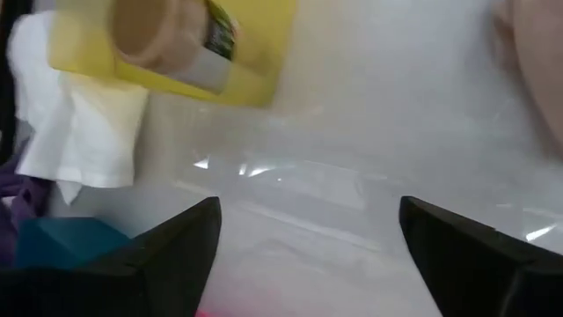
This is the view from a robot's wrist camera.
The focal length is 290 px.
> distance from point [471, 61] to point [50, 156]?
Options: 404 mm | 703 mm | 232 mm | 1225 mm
404 mm
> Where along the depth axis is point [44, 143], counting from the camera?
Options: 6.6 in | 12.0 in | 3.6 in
12.0 in
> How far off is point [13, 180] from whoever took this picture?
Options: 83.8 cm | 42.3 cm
42.3 cm
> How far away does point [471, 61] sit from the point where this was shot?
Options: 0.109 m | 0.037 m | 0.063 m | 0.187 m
0.187 m
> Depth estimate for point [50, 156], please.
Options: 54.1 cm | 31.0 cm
31.0 cm
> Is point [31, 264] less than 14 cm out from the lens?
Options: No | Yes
No
